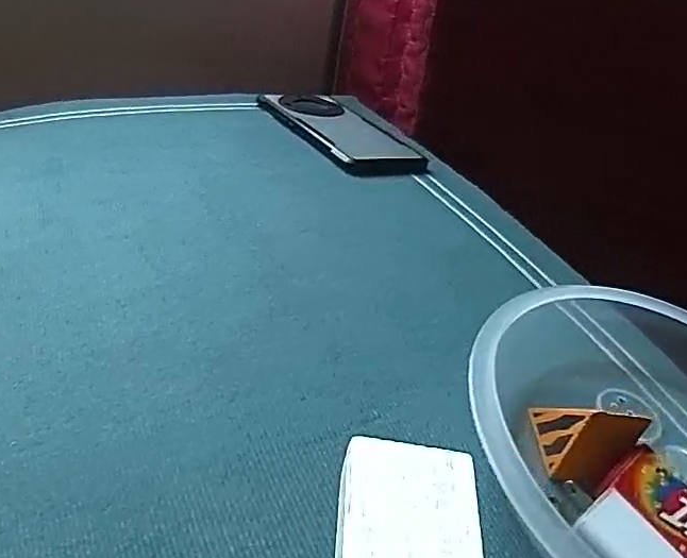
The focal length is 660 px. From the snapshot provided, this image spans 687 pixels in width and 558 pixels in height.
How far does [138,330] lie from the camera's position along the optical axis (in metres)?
0.290

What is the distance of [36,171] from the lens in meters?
0.408

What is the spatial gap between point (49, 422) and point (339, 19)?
0.568 metres

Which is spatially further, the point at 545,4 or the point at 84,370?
the point at 545,4

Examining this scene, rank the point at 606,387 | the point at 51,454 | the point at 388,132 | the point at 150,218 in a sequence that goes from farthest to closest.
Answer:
the point at 388,132 > the point at 150,218 > the point at 606,387 > the point at 51,454

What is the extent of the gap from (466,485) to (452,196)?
376 mm

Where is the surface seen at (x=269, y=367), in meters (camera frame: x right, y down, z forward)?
(-0.032, 0.038, 0.284)

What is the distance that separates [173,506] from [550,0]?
0.553 metres

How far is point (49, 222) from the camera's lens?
1.168 feet

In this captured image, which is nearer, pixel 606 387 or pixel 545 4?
pixel 606 387

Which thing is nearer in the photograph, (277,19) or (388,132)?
(388,132)

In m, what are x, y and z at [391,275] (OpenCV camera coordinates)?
(0.027, -0.002, 0.369)

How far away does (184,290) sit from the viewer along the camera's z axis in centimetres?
32.0

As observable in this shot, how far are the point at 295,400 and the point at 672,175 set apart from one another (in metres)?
0.722

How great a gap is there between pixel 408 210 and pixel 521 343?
170 millimetres

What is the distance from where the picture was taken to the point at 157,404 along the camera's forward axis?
253 millimetres

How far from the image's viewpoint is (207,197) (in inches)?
16.05

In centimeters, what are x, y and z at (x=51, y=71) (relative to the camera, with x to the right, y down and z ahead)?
(-31.1, -23.7, 63.8)

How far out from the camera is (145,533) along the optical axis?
0.663 ft

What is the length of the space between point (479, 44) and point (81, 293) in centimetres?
41.8

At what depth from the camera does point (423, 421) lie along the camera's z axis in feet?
0.898

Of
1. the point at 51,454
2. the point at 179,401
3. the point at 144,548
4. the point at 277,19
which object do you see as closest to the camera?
the point at 144,548

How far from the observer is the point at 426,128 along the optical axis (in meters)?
0.592
